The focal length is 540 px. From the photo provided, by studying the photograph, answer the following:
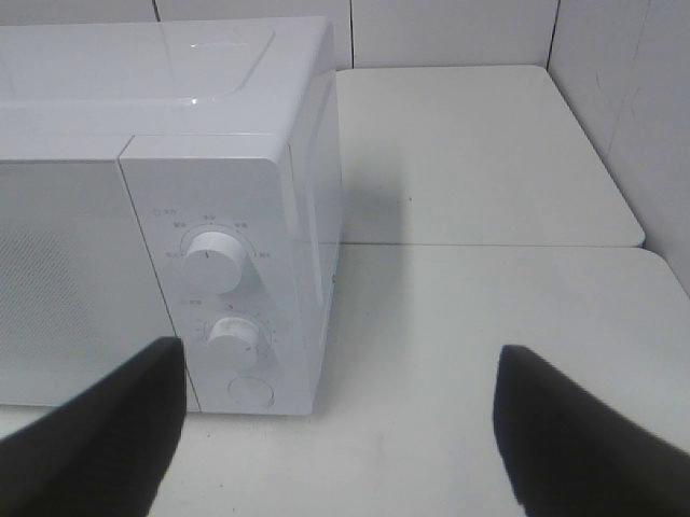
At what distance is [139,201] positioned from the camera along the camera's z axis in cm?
31.9

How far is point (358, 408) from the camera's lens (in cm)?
45.0

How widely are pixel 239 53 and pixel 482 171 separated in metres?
0.40

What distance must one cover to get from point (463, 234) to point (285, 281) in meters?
0.33

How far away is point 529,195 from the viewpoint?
26.57 inches

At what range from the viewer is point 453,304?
1.766ft

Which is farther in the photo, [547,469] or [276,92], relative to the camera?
[276,92]

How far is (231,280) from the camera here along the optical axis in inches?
12.98

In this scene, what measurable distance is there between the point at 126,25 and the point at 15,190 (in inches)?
10.26

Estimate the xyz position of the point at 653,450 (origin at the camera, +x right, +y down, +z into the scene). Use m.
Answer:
(0.044, 0.030, 0.077)

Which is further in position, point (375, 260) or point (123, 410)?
point (375, 260)

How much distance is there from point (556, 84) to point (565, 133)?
0.18m

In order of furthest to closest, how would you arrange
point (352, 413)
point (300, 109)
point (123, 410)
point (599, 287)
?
point (599, 287), point (352, 413), point (300, 109), point (123, 410)

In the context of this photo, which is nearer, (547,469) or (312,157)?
(547,469)

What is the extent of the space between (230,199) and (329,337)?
23.7cm

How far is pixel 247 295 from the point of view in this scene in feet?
1.17

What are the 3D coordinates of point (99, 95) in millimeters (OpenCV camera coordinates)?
(-171, -100, 378)

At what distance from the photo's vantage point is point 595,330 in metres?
0.50

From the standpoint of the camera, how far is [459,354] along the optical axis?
48.7 centimetres

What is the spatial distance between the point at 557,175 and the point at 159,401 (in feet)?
2.26

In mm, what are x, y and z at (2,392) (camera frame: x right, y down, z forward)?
(-276, 124, 438)

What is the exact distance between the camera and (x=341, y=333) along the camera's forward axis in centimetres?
51.7

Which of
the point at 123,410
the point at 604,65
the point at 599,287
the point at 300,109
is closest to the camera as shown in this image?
the point at 123,410
